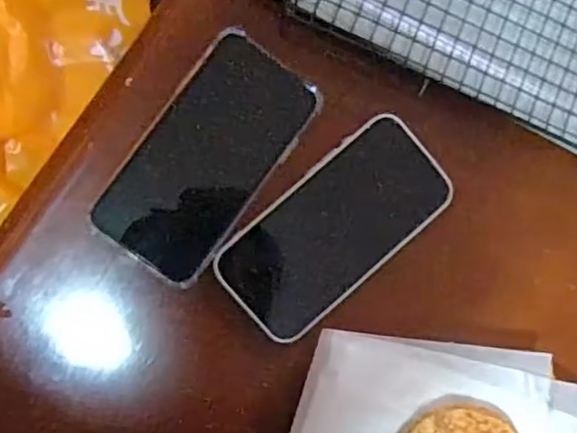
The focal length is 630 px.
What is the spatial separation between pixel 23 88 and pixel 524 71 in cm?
32.4

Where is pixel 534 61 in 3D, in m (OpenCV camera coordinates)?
(0.159, -0.100, 0.401)

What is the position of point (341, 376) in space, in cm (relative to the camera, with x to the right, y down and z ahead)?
(3.1, 9.3, 36.5)

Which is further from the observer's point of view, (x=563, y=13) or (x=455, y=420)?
(x=563, y=13)

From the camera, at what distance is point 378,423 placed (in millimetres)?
369

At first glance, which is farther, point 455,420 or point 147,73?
point 147,73

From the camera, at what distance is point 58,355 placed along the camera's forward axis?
0.394m

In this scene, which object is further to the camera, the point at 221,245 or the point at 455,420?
the point at 221,245

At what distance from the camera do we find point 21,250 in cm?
38.9

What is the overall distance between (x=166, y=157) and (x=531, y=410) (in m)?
0.272

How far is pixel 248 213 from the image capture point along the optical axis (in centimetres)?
39.5

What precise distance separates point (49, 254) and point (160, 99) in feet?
0.386

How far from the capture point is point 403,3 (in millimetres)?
392

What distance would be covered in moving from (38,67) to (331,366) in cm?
27.9

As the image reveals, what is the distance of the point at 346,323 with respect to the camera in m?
0.405

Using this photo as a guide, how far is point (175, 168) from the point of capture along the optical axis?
399mm

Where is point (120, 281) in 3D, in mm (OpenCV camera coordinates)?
(-105, 41, 395)

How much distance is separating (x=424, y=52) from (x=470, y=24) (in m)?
0.036

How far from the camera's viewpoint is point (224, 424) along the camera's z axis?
15.63 inches

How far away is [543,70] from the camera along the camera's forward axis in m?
0.403

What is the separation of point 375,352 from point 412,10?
21.3 centimetres
